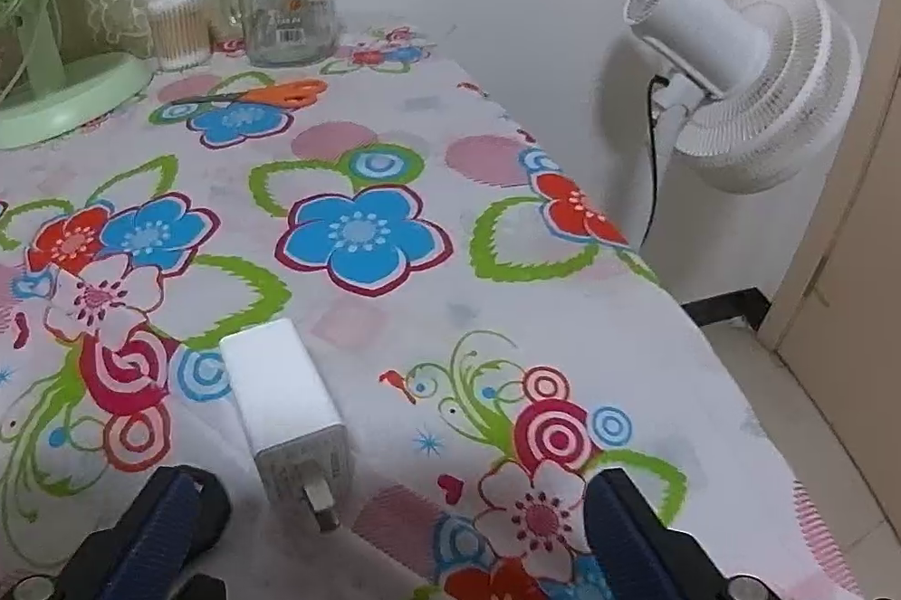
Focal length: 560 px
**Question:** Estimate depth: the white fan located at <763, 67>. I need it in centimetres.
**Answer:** 44.8 cm

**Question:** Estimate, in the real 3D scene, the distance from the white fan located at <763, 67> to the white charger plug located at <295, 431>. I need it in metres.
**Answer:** 0.604 m

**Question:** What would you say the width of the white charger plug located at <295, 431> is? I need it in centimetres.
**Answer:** 2.5 cm

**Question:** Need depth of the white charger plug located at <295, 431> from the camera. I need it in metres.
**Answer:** 0.141 m

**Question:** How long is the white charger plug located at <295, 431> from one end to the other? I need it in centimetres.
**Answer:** 6.4 cm

